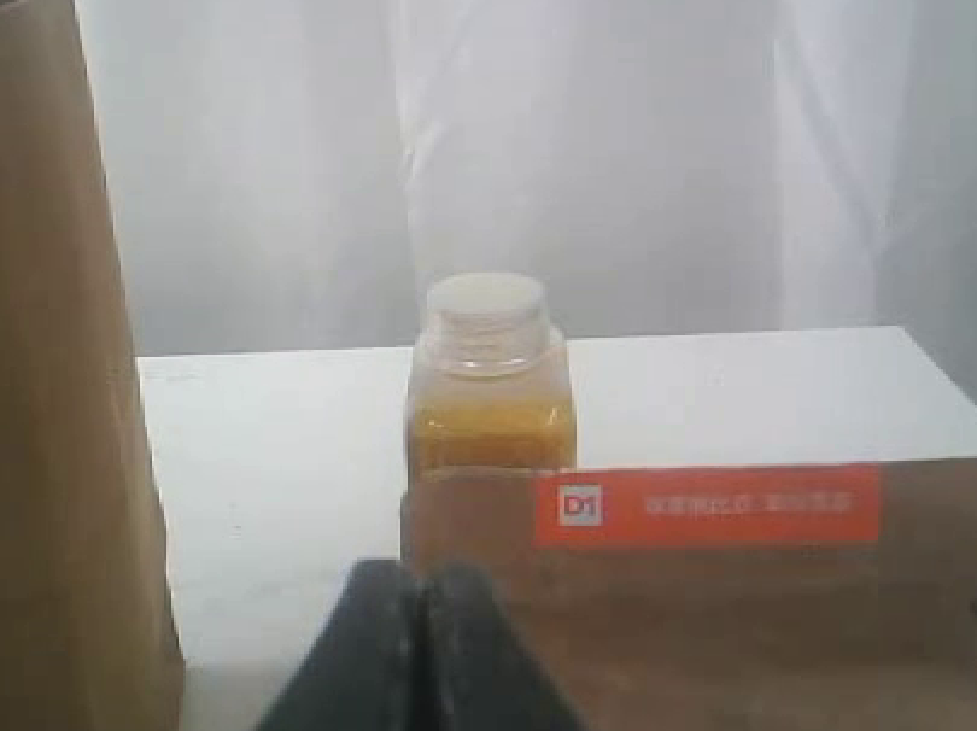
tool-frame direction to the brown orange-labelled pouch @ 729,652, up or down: down
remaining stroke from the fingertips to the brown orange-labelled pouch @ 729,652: 91 millimetres
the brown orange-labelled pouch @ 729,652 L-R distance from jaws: right by 62 millimetres
